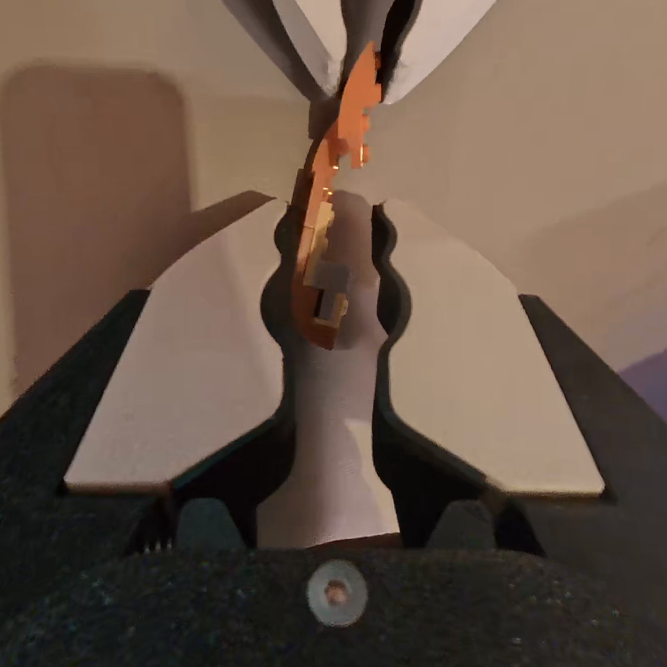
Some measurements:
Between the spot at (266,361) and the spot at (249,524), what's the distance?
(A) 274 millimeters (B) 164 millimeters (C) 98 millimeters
(C) 98 millimeters
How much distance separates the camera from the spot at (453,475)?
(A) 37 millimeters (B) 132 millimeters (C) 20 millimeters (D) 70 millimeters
(D) 70 millimeters
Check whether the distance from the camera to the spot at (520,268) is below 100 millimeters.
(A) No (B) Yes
(A) No
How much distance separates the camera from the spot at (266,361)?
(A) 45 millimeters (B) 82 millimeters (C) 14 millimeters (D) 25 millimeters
(B) 82 millimeters
